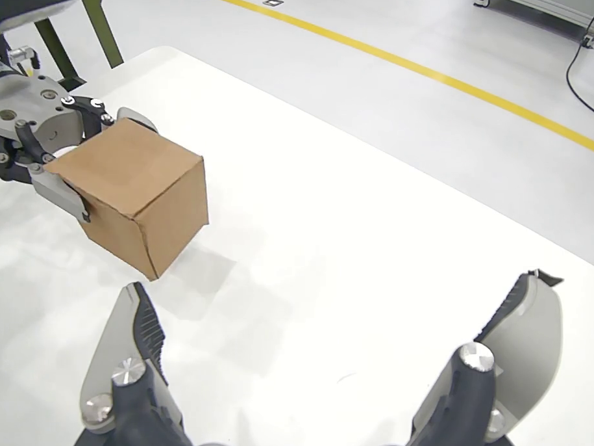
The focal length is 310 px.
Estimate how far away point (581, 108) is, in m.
1.62
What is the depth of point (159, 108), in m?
0.51
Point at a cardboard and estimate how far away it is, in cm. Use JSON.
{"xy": [139, 184], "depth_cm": 22.9}
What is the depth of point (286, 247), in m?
0.38
